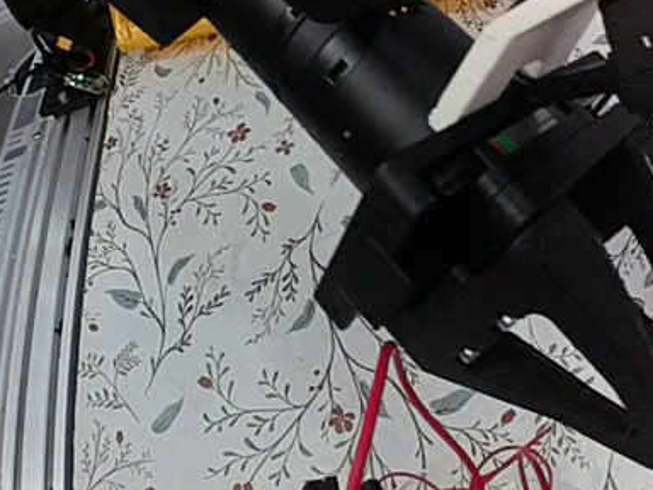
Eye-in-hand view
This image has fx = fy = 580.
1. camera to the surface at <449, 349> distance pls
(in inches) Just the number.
6.0
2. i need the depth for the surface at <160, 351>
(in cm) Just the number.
37.4
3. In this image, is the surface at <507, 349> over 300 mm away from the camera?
no
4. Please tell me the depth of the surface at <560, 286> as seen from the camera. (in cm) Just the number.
12.0
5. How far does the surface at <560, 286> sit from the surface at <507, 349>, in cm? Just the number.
4.1
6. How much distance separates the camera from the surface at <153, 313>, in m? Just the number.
0.391
